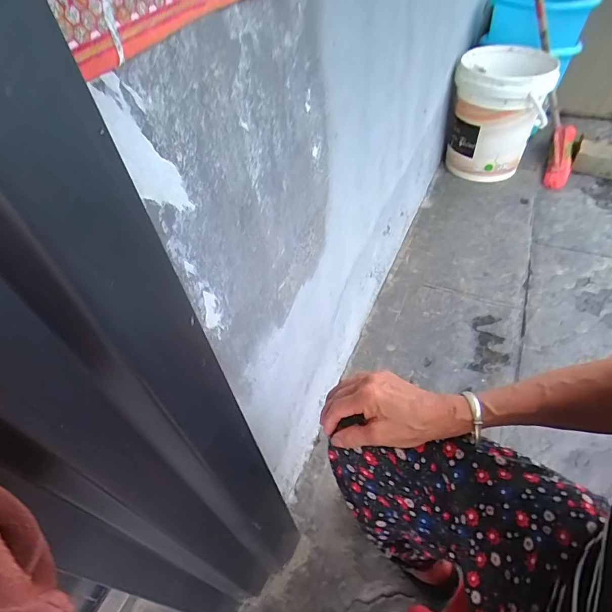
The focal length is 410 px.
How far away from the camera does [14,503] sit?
0.21 m

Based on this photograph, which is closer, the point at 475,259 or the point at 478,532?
the point at 478,532

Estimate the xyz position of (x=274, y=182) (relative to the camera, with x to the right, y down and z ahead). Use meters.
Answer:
(-0.034, -0.136, 0.445)

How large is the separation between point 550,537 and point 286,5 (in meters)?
0.57

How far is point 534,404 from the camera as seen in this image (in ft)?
1.27

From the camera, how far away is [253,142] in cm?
39.2

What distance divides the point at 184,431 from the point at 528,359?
913mm

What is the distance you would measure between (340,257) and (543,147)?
1.20 metres

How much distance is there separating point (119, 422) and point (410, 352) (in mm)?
824

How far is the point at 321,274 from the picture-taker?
26.38 inches

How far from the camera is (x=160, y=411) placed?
0.30 m

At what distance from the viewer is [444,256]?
47.50 inches

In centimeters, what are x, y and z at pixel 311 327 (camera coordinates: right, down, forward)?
(1.0, 3.7, 70.0)

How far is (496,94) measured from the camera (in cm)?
124.0

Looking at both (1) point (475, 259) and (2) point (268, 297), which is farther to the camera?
(1) point (475, 259)

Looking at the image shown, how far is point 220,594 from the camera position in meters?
0.59

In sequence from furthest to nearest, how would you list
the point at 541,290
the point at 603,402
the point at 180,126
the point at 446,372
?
the point at 541,290
the point at 446,372
the point at 603,402
the point at 180,126

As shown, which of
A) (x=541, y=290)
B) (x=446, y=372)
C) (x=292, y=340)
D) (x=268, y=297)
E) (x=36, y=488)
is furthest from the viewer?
(x=541, y=290)

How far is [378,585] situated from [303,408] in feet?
1.07

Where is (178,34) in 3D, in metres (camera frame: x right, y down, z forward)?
(-0.089, -0.189, 0.282)

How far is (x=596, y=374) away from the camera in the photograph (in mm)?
379

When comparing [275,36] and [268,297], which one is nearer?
[275,36]

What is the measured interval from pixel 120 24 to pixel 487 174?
4.791 feet
